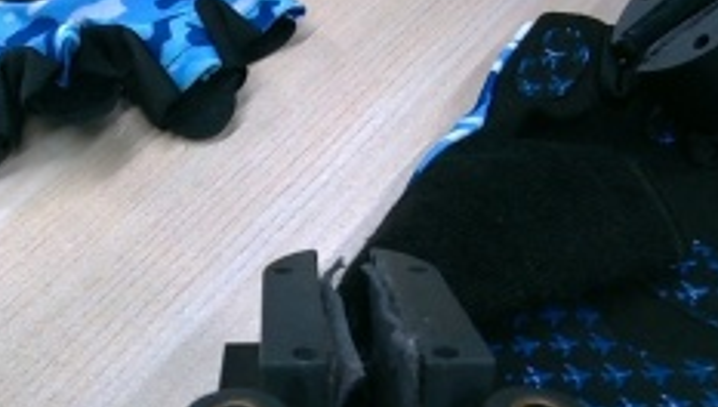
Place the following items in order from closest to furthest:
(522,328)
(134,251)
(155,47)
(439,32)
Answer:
(522,328) → (134,251) → (155,47) → (439,32)

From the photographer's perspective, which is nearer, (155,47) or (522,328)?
(522,328)

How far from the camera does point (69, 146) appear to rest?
15.3cm

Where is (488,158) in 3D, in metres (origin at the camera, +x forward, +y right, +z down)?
(0.122, 0.022, -0.008)

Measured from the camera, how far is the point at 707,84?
0.123 m

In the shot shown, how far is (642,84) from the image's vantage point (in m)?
0.136

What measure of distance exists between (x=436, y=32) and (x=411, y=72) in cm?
1.6

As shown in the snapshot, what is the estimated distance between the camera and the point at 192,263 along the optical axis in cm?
13.5

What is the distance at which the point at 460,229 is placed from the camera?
11.0cm

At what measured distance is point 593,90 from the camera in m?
0.140

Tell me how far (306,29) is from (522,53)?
6.0cm

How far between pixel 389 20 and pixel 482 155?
0.233 ft

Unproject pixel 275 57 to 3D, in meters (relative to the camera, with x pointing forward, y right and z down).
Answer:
(0.172, -0.022, -0.037)

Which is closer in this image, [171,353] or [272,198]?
[171,353]

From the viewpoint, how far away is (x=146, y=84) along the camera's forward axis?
6.01 inches

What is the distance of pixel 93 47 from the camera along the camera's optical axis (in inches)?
5.81

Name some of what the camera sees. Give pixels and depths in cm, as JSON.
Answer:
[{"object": "held glove", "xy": [639, 306], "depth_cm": 11.1}]

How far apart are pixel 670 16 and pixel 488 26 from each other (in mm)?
51
